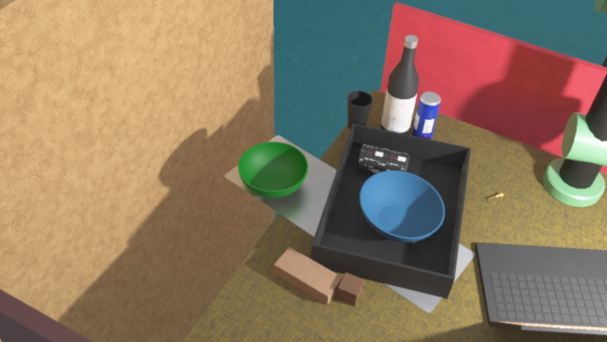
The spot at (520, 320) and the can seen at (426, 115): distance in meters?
My estimate is 0.56 metres.

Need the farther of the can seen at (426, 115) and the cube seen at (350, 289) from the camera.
The can, it's more distant.

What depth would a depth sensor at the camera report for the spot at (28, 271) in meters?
Maybe 1.23 metres.

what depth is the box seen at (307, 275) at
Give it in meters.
Depth: 1.25 metres.

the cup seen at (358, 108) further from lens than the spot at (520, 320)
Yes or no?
Yes

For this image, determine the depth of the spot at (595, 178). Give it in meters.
Looks like 1.42 metres.

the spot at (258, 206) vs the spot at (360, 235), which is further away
The spot at (258, 206) lies farther out.

